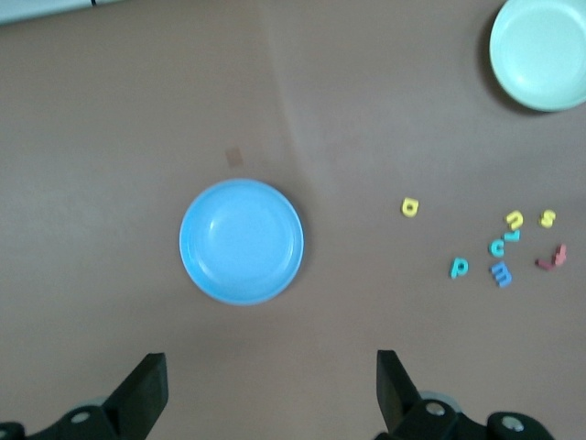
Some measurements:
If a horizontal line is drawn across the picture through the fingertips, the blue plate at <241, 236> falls above it.
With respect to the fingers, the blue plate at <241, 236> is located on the left.
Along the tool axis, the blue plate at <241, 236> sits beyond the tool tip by 42 cm.
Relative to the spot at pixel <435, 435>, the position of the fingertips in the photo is higher.
